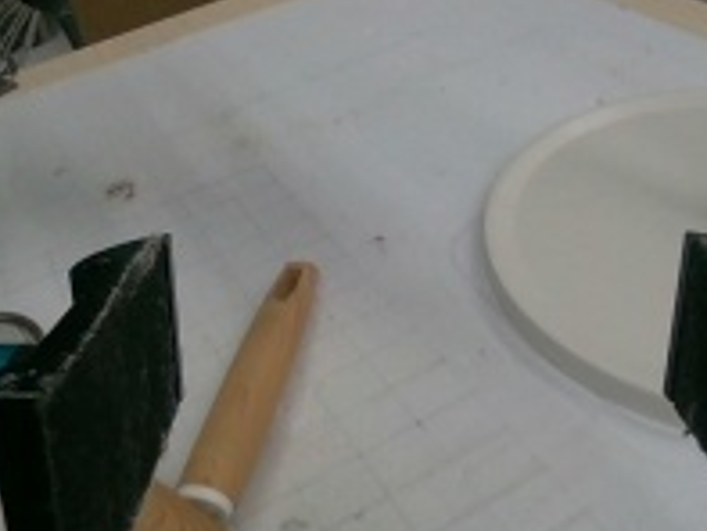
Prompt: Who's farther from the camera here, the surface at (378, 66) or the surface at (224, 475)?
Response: the surface at (378, 66)

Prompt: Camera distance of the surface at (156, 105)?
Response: approximately 498 mm

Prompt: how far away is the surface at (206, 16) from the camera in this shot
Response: approximately 653 mm

